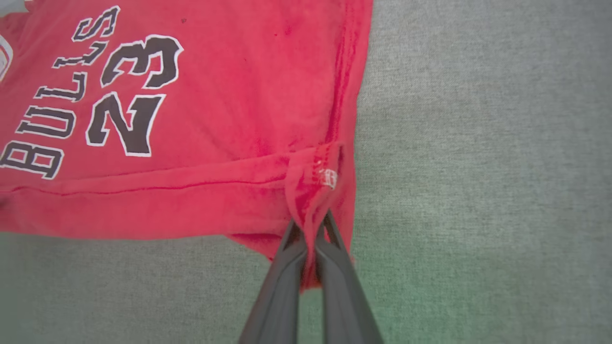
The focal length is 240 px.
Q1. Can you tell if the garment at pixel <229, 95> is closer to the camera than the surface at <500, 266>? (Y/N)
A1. N

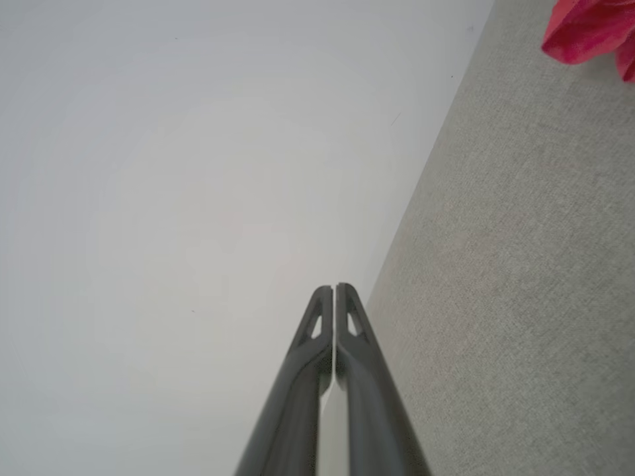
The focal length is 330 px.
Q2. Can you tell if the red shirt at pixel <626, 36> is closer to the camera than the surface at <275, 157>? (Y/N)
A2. Y

